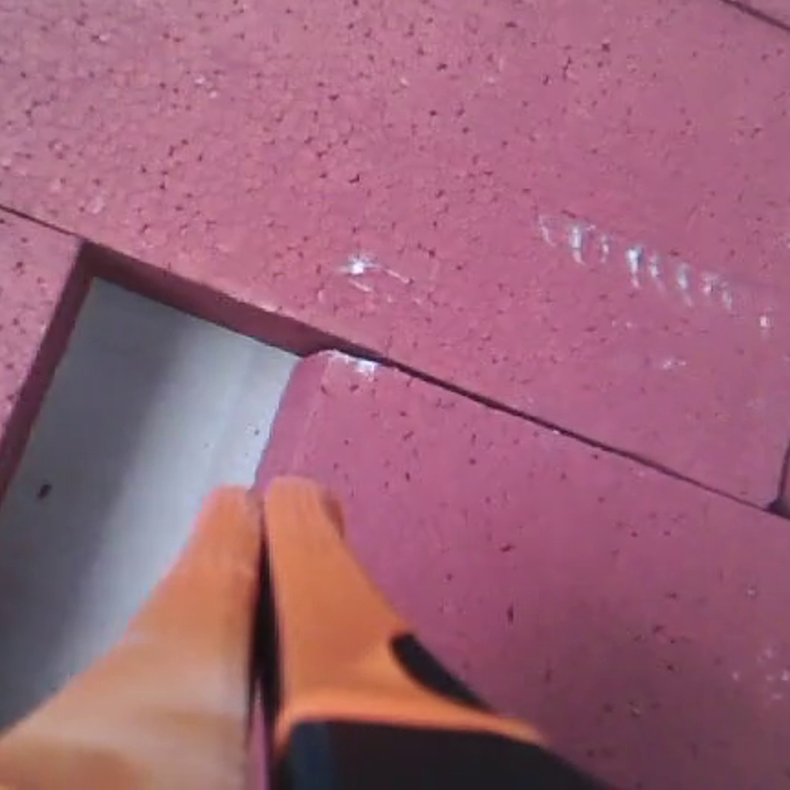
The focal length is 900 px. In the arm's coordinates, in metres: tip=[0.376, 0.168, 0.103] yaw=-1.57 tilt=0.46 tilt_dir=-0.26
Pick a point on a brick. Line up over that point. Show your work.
Brick: pixel (671, 625)
Going straight down, the gripper lands at: (203, 468)
Gap right in the picture ≈ 0.103 m
Gap up in the picture ≈ -0.030 m
Picture right, in the arm's axes = (cos(yaw), sin(yaw)) = (cos(-1.57), sin(-1.57)) = (0.001, -1.000)
Picture up, in the arm's axes = (-sin(yaw), cos(yaw)) = (1.000, 0.001)
Move = gap right × picture right + gap up × picture up = 0.103 × (0.001, -1.000) + (-0.030) × (1.000, 0.001) = (-0.030, -0.103) m
Target = tip + move = (0.376, 0.168) + (-0.030, -0.103) = (0.346, 0.065) m
Distance to move = √((-0.030)² + (-0.103)²) = 0.107 m
Lined up already (within 0.02 m)? 0.107 ≥ 0.02, so no
